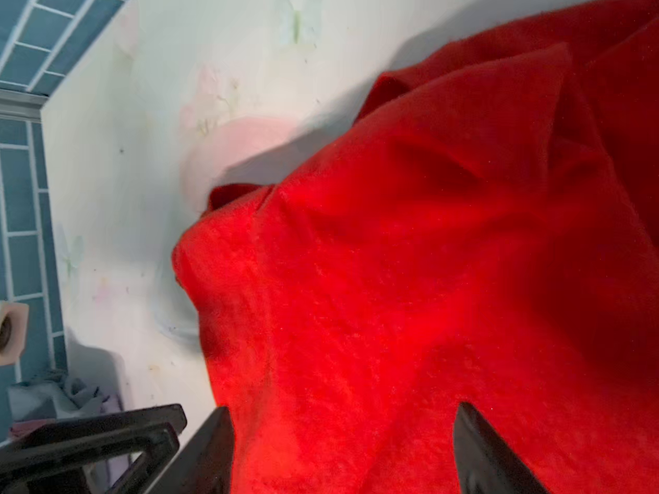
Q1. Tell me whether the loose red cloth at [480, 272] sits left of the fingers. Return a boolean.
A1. false

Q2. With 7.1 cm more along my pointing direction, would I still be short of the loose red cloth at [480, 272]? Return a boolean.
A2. false

